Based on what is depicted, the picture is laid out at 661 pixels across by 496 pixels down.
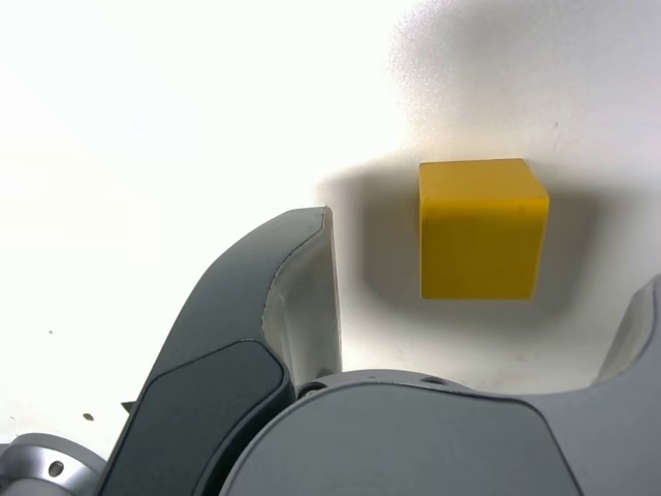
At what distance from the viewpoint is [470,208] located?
0.424 feet

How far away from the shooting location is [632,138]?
0.485 feet

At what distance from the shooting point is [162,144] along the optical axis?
7.13 inches

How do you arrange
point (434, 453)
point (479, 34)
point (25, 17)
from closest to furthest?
point (434, 453) < point (479, 34) < point (25, 17)

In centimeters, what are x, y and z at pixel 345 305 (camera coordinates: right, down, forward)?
(0.9, 3.0, 21.1)

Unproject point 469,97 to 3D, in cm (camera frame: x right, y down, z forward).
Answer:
(5.3, -5.6, 15.0)

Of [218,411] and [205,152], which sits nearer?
[218,411]

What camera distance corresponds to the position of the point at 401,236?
0.18 metres

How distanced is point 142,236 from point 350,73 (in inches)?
5.29

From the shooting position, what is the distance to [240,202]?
0.19 m

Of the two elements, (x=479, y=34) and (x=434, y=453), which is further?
(x=479, y=34)

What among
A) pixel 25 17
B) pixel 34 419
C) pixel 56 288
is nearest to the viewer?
pixel 25 17

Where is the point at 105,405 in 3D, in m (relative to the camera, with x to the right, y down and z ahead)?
(-0.165, 0.117, 0.297)

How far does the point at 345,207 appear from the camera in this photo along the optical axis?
182 mm

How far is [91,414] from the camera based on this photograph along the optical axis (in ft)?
1.01

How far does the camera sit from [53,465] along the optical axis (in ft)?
1.07

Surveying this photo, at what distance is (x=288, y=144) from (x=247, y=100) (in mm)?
24

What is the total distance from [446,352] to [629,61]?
149mm

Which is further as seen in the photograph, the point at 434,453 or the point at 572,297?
the point at 572,297

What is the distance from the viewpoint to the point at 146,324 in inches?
9.63

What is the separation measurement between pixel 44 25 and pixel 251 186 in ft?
0.34

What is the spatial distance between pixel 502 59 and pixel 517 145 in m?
0.03

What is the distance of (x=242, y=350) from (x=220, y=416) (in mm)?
13
